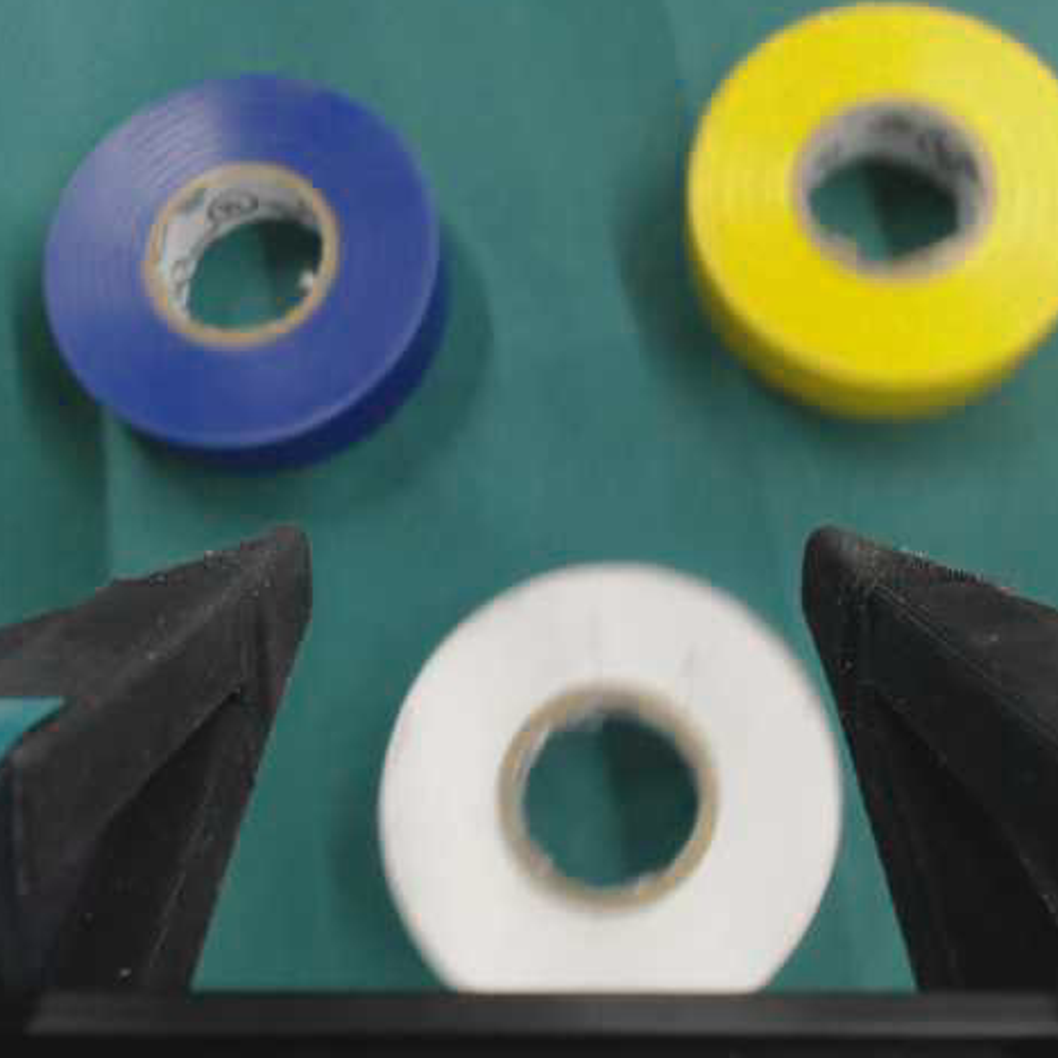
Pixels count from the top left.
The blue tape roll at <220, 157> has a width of 7cm.
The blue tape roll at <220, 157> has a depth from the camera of 28cm.
